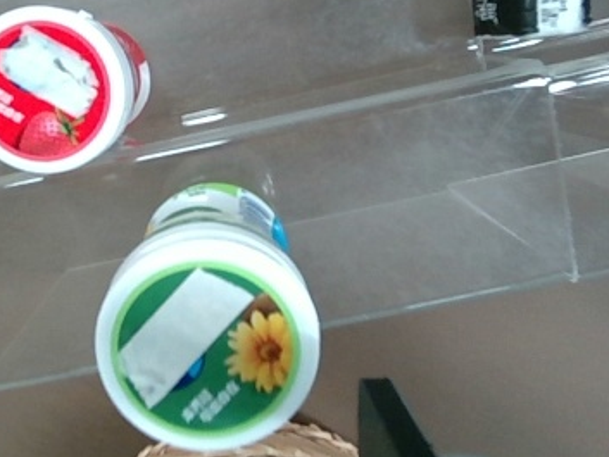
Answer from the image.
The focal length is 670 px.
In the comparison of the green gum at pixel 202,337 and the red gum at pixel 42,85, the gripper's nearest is the green gum.
